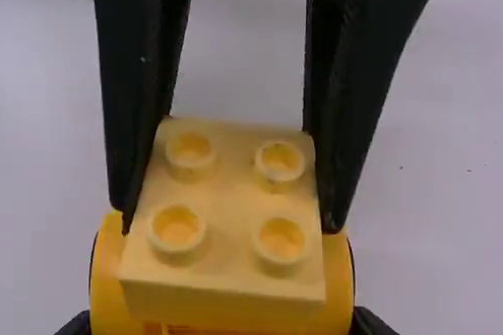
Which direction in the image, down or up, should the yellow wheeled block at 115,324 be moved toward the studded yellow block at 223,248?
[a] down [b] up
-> [b]
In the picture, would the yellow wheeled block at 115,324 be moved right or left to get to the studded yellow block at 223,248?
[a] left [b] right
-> [b]
